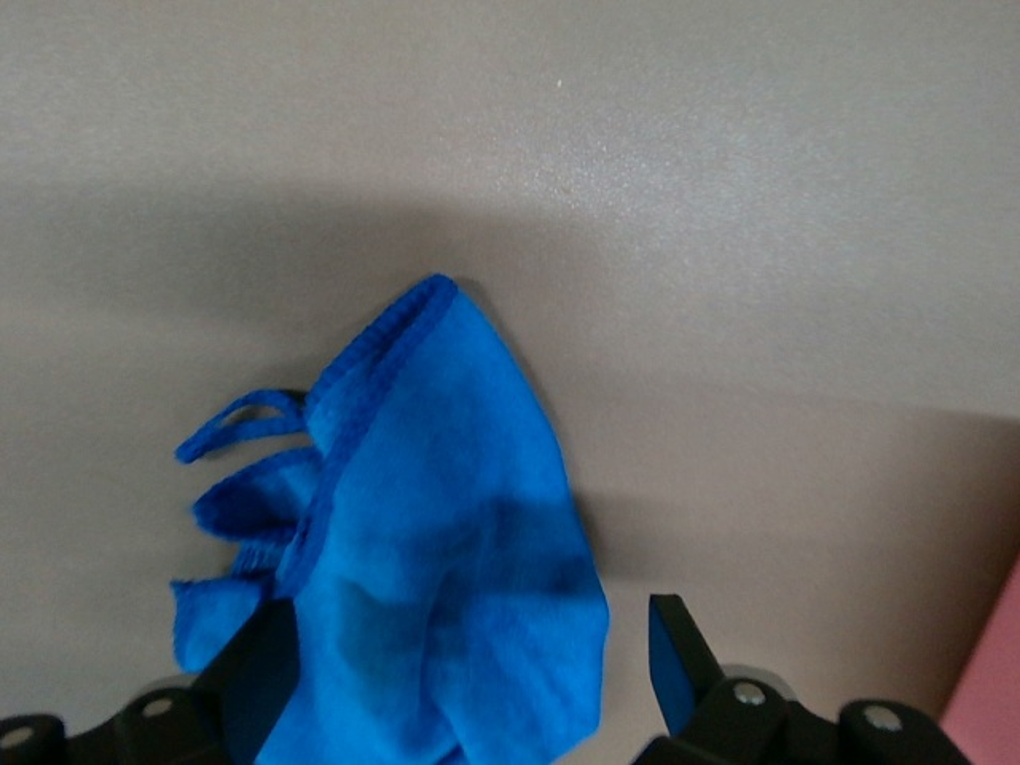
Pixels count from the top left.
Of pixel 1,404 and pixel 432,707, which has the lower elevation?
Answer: Pixel 1,404 is lower.
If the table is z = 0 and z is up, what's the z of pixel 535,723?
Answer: It's 0.028 m up.
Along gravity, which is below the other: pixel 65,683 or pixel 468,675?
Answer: Pixel 65,683 is lower.
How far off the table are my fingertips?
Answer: The drop is 0.032 m.
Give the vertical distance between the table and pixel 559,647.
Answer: It's 0.022 m up.
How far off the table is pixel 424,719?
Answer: Its height is 0.032 m.
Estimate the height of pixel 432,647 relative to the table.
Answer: It's 0.027 m up.
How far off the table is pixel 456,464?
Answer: It's 0.020 m up.
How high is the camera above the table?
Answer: The camera is at 0.176 m.
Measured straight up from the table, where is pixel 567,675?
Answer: It's 0.023 m up.
